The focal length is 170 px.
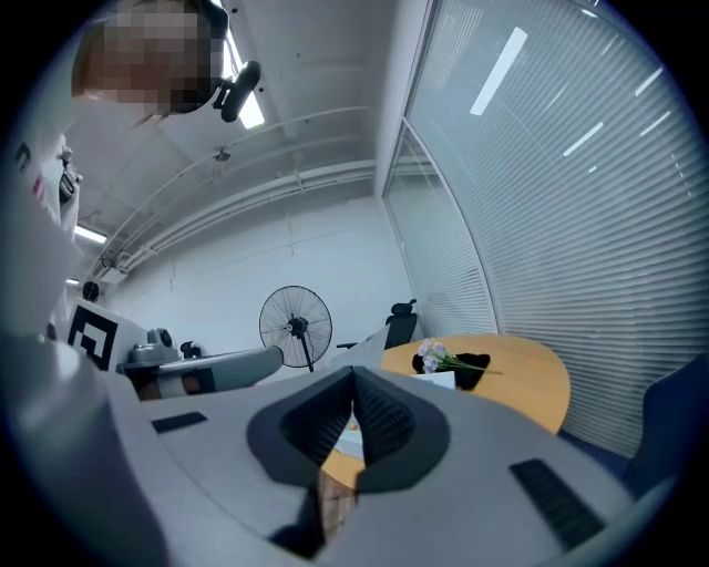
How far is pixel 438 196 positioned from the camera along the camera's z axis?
3.298ft

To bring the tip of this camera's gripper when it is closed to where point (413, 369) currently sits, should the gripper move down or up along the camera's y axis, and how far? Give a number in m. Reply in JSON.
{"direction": "down", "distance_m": 0.330}

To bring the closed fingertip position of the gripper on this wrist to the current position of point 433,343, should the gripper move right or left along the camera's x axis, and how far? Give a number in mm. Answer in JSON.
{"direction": "right", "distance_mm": 307}

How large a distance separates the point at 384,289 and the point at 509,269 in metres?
1.446

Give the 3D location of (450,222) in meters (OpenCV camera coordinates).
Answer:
(0.601, -0.394, 0.965)

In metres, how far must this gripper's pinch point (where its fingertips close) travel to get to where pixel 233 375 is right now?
0.093

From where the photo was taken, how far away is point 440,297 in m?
1.317

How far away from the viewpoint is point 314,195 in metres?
2.353

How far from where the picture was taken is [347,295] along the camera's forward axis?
2026mm

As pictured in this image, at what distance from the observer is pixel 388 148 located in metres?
1.429

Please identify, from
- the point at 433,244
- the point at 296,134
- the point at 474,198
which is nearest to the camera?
the point at 474,198

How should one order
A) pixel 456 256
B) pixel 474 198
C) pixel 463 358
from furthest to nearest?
pixel 456 256 > pixel 474 198 > pixel 463 358

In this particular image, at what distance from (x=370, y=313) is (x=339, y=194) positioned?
1817 millimetres

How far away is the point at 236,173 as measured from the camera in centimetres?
200.8

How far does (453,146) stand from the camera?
0.702 meters

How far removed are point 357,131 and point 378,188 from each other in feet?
3.183

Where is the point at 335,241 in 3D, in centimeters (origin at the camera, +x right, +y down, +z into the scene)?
(-29.9, -54.6, 217.5)

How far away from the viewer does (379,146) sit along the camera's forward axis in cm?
160.6

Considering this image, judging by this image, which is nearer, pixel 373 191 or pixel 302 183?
pixel 302 183

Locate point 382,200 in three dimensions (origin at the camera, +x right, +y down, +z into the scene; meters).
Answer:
(0.329, -1.071, 2.037)

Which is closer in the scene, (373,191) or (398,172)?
(398,172)

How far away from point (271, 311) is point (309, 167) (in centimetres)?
213.9

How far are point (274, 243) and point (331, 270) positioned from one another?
0.948 m

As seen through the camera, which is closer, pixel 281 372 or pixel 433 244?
pixel 433 244

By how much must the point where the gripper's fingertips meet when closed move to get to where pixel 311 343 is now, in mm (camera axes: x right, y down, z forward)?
(-430, 532, 1406)

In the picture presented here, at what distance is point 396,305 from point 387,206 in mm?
1241

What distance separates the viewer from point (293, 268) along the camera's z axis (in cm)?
210.4
